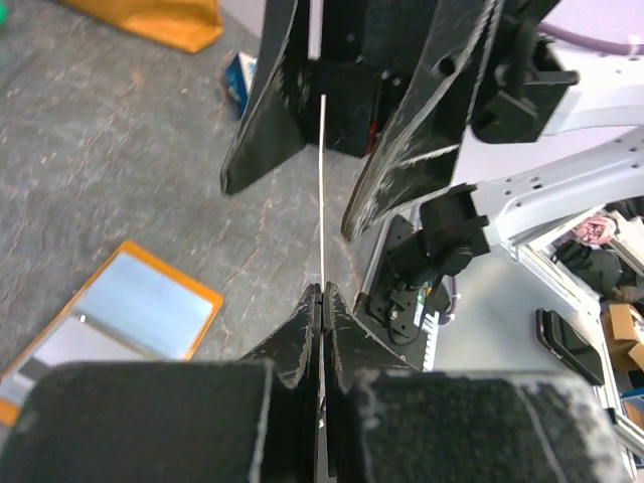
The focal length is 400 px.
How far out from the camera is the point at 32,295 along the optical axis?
29.7 centimetres

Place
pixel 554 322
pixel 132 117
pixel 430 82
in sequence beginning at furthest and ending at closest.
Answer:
pixel 554 322 → pixel 132 117 → pixel 430 82

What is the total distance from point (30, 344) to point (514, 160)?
28.79 inches

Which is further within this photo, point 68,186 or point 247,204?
point 247,204

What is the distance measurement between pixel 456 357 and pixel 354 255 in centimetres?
19.8

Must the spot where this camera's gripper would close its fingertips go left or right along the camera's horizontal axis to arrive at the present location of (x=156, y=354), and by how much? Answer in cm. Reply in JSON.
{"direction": "left", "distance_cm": 13.8}

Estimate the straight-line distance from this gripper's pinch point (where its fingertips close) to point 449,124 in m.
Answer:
0.105

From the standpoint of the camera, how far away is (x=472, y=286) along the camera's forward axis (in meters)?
0.651

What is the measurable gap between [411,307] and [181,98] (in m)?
0.397

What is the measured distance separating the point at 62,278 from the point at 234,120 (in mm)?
300

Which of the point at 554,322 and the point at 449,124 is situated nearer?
the point at 449,124

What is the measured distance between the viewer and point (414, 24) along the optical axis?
7.26 inches

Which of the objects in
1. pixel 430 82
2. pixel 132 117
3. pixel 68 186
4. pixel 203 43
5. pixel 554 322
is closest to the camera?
pixel 430 82

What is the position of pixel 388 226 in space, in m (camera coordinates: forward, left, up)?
(0.601, -0.092, 0.024)

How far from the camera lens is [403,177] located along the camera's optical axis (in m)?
0.181

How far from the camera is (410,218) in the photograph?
651 millimetres

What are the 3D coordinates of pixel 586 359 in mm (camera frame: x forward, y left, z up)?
(690, -456, -207)

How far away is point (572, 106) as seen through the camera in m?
0.294

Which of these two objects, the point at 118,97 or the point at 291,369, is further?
the point at 118,97

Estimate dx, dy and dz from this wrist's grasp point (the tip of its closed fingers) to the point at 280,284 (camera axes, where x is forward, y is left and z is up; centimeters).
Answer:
(28.5, 5.1, -2.6)

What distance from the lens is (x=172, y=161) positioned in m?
0.434

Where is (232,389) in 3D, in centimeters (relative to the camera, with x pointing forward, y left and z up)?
(3.2, 0.8, -1.2)

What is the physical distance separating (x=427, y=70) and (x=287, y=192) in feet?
1.200

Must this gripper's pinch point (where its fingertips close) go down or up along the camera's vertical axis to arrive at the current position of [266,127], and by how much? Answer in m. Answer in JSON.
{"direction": "up", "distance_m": 0.076}

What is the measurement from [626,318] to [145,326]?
276.9 centimetres

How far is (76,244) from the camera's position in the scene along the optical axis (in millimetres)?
333

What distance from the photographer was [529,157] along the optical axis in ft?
2.259
